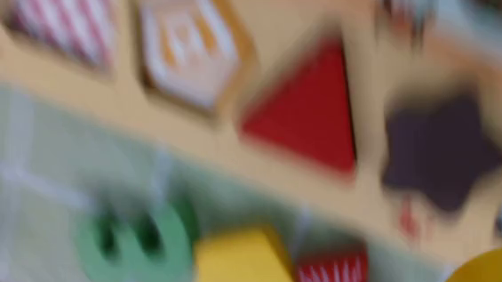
Exceeds 14 mm in width: the dark star at 440,153?
[1] Yes
[2] No
[1] Yes
Distance of the dark star at 440,153 from the lens?
[1] 326 mm
[2] 160 mm
[2] 160 mm
